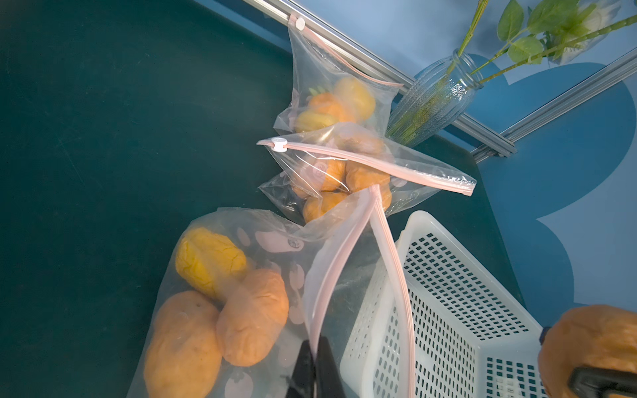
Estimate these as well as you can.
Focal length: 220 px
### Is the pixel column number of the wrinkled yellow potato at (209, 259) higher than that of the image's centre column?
No.

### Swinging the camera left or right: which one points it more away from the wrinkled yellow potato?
Right.

